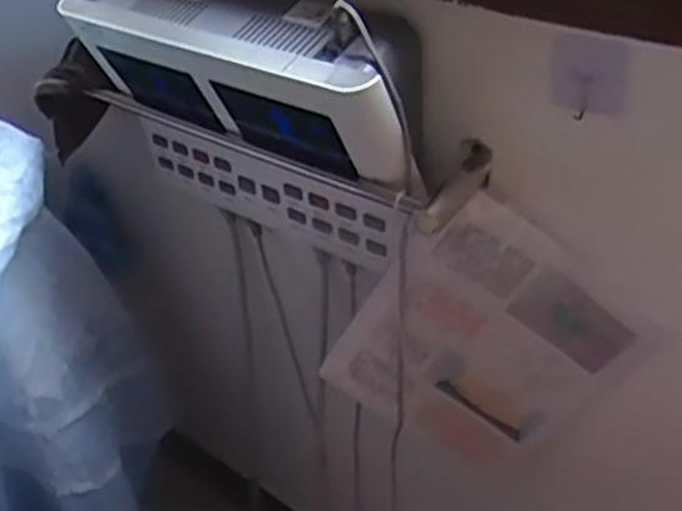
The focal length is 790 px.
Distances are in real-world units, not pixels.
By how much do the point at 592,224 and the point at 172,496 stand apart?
1003 millimetres

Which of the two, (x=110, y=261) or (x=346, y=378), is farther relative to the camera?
(x=110, y=261)

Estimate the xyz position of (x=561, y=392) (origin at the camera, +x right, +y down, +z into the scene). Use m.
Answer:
(0.197, 0.123, 0.715)

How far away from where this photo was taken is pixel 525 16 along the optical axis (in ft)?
1.734

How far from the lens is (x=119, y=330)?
97.7 cm

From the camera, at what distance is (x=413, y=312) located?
730 mm

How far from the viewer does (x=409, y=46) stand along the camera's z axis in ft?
1.974

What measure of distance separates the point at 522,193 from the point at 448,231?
0.071 metres

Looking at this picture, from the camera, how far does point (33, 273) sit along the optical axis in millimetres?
839

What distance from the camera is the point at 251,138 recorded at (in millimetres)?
702

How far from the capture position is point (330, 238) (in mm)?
740

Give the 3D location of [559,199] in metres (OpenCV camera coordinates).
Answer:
(0.170, -0.043, 0.616)

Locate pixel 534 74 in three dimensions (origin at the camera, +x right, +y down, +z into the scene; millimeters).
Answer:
(137, -128, 559)

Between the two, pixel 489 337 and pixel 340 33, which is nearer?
pixel 340 33

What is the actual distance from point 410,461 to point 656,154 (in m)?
0.427

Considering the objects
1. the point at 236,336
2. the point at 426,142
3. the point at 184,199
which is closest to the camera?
the point at 426,142

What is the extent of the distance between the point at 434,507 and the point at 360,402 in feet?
0.475

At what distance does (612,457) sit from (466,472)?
0.147m

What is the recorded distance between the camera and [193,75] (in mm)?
663

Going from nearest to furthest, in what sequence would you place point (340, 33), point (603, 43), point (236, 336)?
point (603, 43) < point (340, 33) < point (236, 336)

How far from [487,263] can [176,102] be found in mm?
329

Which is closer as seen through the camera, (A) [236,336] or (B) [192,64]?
(B) [192,64]

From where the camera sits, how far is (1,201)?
2.465 feet
